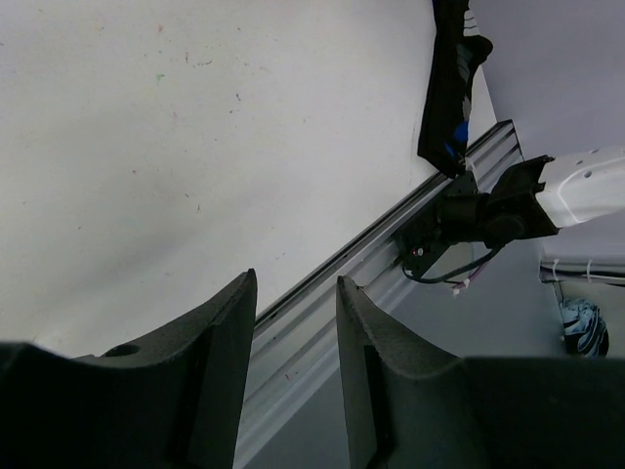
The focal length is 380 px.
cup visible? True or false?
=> false
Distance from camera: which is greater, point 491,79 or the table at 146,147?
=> point 491,79
